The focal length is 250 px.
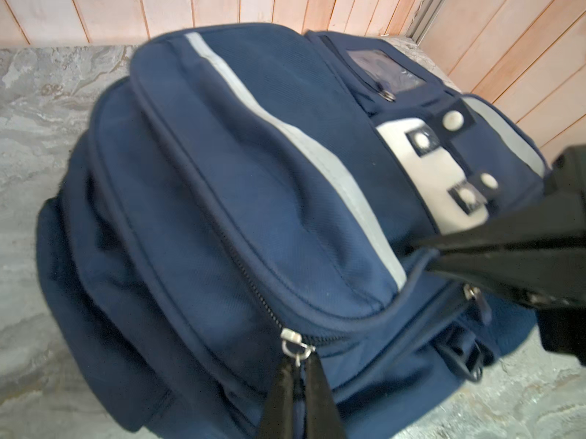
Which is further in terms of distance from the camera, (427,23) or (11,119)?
(427,23)

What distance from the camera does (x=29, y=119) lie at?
25.9 cm

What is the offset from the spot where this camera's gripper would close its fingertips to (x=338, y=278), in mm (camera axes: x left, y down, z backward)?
(-20, -27, -19)

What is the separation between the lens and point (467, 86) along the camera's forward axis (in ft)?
1.98

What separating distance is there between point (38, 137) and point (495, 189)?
16.43 inches

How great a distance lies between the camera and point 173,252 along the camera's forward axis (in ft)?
0.35

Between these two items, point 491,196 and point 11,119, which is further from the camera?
point 11,119

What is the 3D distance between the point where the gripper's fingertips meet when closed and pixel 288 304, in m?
0.02

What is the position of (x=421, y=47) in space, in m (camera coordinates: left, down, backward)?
(-0.345, -0.431, -0.660)

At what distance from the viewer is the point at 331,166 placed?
13.3 centimetres

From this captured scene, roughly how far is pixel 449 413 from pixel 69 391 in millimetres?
314

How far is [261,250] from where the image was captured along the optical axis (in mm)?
106

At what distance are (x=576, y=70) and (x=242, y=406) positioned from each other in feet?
2.42

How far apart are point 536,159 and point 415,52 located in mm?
510

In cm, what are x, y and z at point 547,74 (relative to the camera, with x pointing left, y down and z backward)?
(-51.1, -27.2, -48.7)

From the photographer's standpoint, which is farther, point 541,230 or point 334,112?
point 334,112

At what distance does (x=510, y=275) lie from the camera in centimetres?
11.8

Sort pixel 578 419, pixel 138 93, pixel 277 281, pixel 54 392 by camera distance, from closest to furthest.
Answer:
pixel 277 281, pixel 138 93, pixel 54 392, pixel 578 419

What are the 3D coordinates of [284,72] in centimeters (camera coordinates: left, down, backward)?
(0.7, -11.2, -20.3)

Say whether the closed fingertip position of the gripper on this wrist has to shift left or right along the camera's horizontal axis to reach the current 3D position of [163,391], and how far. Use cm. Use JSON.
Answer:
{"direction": "left", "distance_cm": 7.5}

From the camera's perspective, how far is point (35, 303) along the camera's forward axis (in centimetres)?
19.0

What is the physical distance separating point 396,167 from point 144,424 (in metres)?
0.24

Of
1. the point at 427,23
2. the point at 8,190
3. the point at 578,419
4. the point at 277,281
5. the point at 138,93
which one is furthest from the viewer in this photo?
the point at 427,23

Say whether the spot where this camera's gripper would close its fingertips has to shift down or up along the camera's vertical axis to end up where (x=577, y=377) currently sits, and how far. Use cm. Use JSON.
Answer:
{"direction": "down", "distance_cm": 12.1}

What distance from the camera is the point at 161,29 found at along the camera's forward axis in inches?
15.28

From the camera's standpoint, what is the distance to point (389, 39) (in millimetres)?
577

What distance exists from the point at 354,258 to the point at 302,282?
27mm
